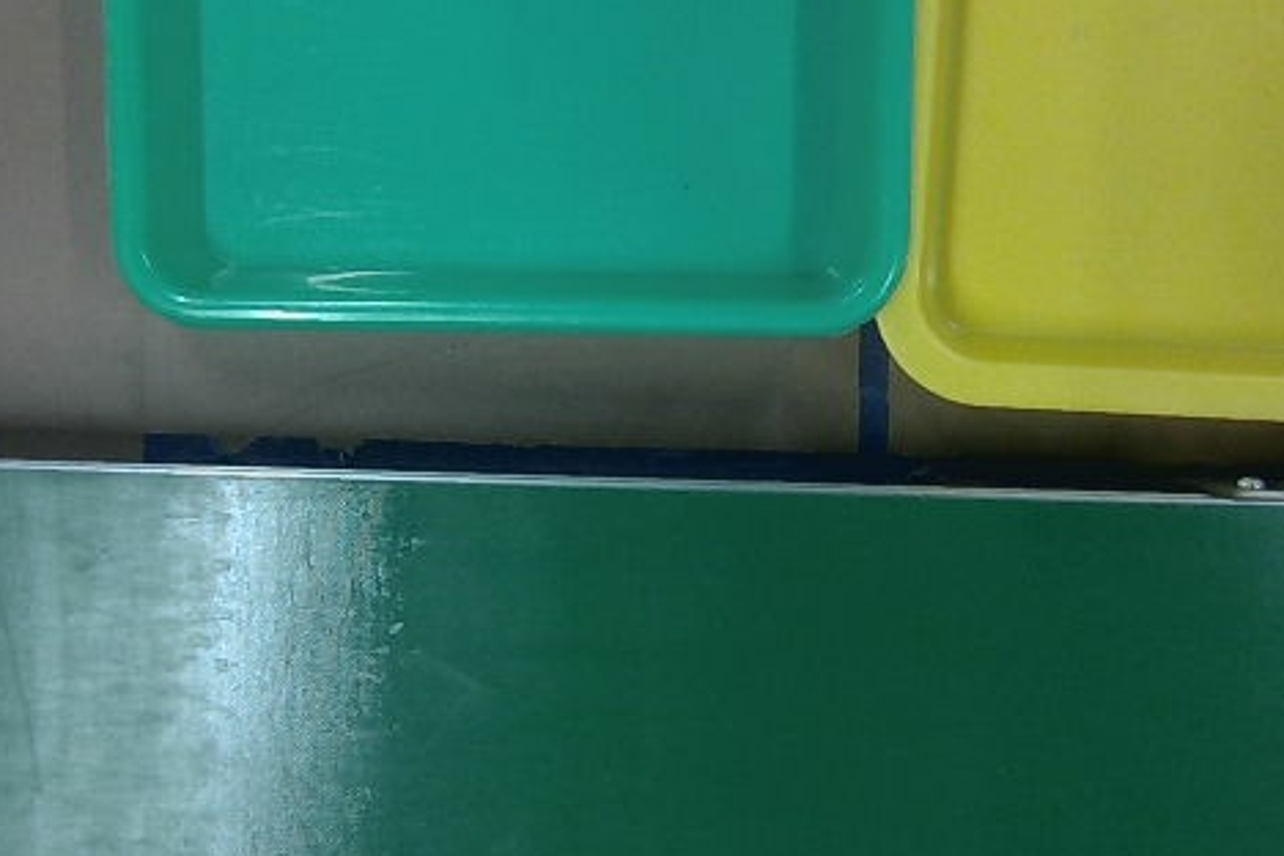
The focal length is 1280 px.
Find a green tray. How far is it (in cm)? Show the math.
Location: (443, 83)
Edges: (111, 86), (909, 86)
Size in pixels = 909 − 111 = 798 px
Physical size ≈ 24.7 cm
Distance = focal length × physical size / size in pixels = 1280 × 24.7 / 798 = 39.6 cm
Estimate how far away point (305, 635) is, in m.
0.370
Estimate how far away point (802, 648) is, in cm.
37.0
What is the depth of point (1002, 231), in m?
0.423
